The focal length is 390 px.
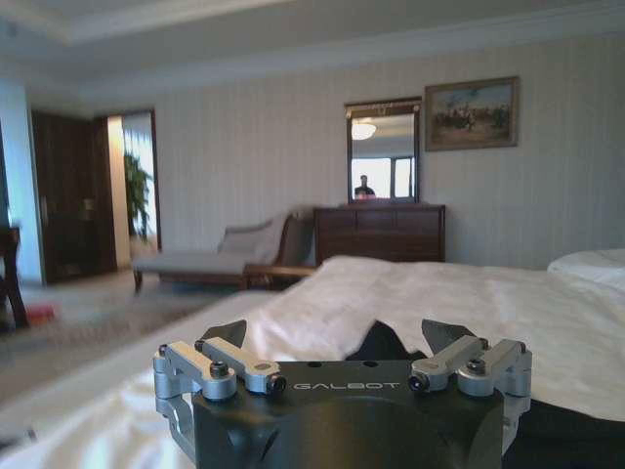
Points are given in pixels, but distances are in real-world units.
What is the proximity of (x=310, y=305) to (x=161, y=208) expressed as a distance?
155.68 inches

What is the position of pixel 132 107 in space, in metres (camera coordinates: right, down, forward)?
(-2.170, -1.570, 4.584)

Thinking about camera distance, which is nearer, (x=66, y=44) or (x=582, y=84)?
(x=582, y=84)

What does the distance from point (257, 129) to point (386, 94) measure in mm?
1388

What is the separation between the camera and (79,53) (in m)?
3.803

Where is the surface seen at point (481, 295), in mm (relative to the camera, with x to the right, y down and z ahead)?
(511, 172, 1162)

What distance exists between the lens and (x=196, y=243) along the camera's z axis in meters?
4.485

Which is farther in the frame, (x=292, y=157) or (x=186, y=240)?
(x=186, y=240)

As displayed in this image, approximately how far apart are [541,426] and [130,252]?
18.380 feet

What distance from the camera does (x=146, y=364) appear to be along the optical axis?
3.647 feet

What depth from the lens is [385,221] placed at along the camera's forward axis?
3.325 m

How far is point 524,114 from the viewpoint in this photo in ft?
10.947

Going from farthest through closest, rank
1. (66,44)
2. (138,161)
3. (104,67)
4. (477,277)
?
(138,161)
(104,67)
(66,44)
(477,277)

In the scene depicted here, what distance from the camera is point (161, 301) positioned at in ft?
11.850

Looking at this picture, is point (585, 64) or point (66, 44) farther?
point (66, 44)

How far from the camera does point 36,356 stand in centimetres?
235.1

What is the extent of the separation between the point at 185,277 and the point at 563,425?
3595mm

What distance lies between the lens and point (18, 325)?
278.2cm

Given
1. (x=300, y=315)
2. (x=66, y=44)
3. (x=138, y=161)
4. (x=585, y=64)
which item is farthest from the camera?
(x=138, y=161)

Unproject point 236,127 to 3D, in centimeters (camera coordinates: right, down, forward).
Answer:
(-83.5, -121.5, 418.8)

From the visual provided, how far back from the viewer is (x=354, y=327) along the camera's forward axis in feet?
2.900

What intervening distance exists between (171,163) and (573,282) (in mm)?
4194

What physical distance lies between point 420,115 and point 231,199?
215.8 centimetres
